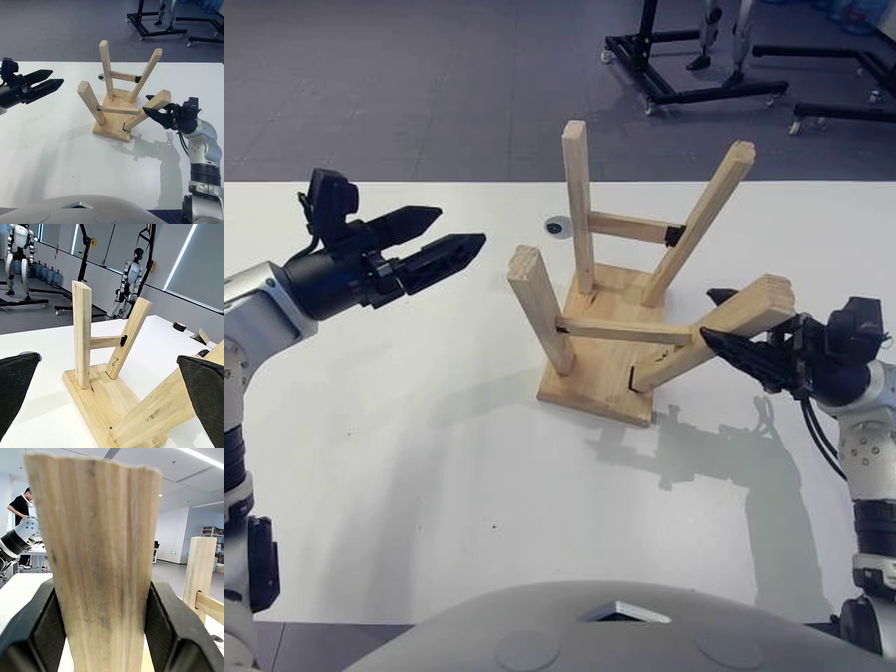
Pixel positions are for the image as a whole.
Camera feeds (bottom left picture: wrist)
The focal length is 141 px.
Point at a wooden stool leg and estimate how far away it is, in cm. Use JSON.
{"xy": [97, 565], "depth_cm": 6.1}
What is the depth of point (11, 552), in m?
0.363
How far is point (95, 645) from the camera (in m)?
0.076
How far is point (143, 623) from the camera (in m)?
0.074
